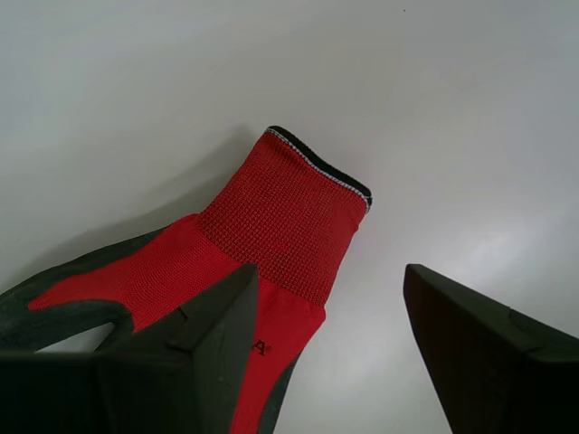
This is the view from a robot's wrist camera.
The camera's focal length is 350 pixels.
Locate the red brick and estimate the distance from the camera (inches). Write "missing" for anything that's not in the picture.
missing
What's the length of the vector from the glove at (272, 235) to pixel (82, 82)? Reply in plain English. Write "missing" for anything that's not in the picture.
The distance is about 5 inches.
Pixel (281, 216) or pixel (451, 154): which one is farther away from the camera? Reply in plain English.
Farther: pixel (451, 154)
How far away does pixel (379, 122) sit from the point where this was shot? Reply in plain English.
It's roughly 10 inches from the lens.
